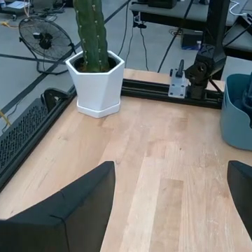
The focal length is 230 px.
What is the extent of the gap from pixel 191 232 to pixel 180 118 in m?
0.322

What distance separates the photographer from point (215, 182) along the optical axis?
461 millimetres

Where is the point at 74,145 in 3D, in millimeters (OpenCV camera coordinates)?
(-120, 48, 551)

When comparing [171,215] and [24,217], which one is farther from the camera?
[171,215]

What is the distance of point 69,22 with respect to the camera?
3.893 m

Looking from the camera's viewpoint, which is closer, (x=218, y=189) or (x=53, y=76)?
(x=218, y=189)

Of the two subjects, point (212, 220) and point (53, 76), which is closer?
point (212, 220)

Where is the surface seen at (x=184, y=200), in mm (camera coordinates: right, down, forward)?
(115, 146, 432)

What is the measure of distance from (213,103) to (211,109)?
1.7 cm

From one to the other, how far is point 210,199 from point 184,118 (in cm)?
26.0

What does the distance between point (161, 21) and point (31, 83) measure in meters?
1.899

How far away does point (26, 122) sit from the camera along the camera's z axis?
627 mm

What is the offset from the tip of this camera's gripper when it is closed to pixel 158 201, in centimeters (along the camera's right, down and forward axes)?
(4.3, 12.6, 32.4)

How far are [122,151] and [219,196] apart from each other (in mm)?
232

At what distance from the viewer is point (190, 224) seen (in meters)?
0.395

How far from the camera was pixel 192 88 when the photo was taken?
25.79 inches

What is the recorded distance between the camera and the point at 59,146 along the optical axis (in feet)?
1.805

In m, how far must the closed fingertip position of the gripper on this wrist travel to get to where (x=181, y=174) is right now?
0.395

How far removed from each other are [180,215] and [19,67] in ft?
9.447

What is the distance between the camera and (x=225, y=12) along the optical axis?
19.95 inches

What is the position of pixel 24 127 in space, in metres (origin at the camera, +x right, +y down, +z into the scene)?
(-0.258, 0.005, 0.608)

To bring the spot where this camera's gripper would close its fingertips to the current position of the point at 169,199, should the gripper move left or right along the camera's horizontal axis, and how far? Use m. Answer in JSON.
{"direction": "right", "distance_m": 0.066}

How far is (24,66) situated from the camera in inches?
111.75

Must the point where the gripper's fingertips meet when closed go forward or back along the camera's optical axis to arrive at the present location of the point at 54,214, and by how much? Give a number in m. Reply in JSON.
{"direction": "back", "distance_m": 0.046}

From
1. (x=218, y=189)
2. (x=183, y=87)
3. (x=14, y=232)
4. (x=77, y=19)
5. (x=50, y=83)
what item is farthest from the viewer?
(x=50, y=83)

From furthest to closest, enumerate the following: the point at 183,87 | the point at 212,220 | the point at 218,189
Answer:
the point at 183,87 → the point at 218,189 → the point at 212,220

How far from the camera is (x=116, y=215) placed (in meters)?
0.413
